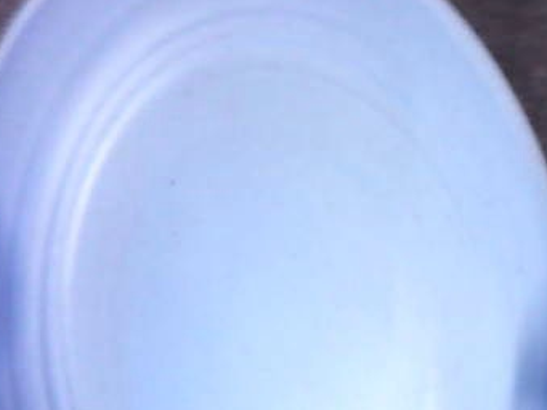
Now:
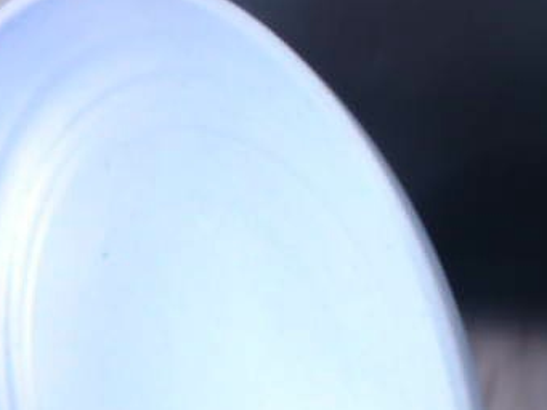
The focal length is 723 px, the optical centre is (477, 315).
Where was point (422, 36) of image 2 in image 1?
out of view
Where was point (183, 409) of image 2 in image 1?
out of view
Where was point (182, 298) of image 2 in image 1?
out of view
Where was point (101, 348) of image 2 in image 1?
out of view
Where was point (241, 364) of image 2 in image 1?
out of view
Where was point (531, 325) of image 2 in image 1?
out of view
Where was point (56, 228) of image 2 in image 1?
out of view
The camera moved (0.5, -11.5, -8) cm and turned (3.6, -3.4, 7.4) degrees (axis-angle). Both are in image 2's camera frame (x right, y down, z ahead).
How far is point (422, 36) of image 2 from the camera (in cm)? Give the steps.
Match in image 1: out of view, so can't triangulate
Depth by eye ≈ 22.4 cm
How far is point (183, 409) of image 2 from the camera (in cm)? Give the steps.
Match in image 1: out of view, so can't triangulate
Depth by eye ≈ 18.0 cm
